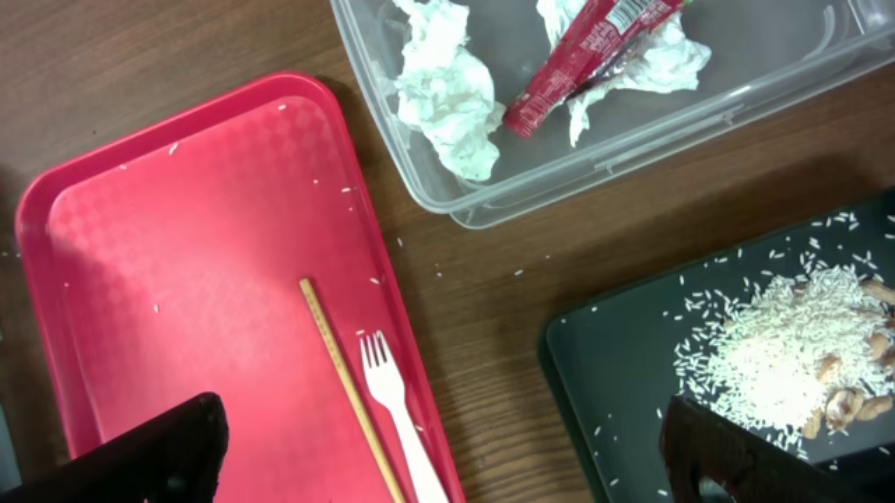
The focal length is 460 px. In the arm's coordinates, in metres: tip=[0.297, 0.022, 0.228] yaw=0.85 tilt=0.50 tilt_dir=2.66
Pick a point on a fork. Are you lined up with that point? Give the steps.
Fork: pixel (381, 368)
Going straight down, the gripper lands at: (486, 315)
Error right in the picture ≈ -0.076 m
Error up in the picture ≈ -0.039 m
Picture right, in the arm's axes = (cos(yaw), sin(yaw)) = (cos(0.85), sin(0.85)) = (0.660, 0.751)
Picture up, in the arm's axes = (-sin(yaw), cos(yaw)) = (-0.751, 0.660)
Move = error right × picture right + error up × picture up = -0.076 × (0.660, 0.751) + (-0.039) × (-0.751, 0.660) = (-0.021, -0.083) m
Target = tip + move = (0.297, 0.022) + (-0.021, -0.083) = (0.276, -0.061) m
Length of the move = √((-0.021)² + (-0.083)²) = 0.086 m
Lined up (within 0.02 m)? 0.086 ≥ 0.02, so no
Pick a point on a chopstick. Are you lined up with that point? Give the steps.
Chopstick: pixel (312, 301)
Going straight down, the gripper lands at: (486, 315)
Error right in the picture ≈ -0.131 m
Error up in the picture ≈ 0.008 m
Picture right, in the arm's axes = (cos(yaw), sin(yaw)) = (cos(0.85), sin(0.85)) = (0.660, 0.751)
Picture up, in the arm's axes = (-sin(yaw), cos(yaw)) = (-0.751, 0.660)
Move = error right × picture right + error up × picture up = -0.131 × (0.660, 0.751) + 0.008 × (-0.751, 0.660) = (-0.092, -0.093) m
Target = tip + move = (0.297, 0.022) + (-0.092, -0.093) = (0.205, -0.071) m
Length of the move = √((-0.092)² + (-0.093)²) = 0.131 m
Lined up (within 0.02 m)? 0.131 ≥ 0.02, so no
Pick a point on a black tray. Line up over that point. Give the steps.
Black tray: pixel (607, 356)
Going straight down, the gripper lands at: (486, 315)
Error right in the picture ≈ 0.083 m
Error up in the picture ≈ -0.027 m
Picture right, in the arm's axes = (cos(yaw), sin(yaw)) = (cos(0.85), sin(0.85)) = (0.660, 0.751)
Picture up, in the arm's axes = (-sin(yaw), cos(yaw)) = (-0.751, 0.660)
Move = error right × picture right + error up × picture up = 0.083 × (0.660, 0.751) + (-0.027) × (-0.751, 0.660) = (0.075, 0.045) m
Target = tip + move = (0.297, 0.022) + (0.075, 0.045) = (0.372, 0.067) m
Length of the move = √(0.075² + 0.045²) = 0.087 m
Lined up before the move (within 0.02 m)? 0.087 ≥ 0.02, so no
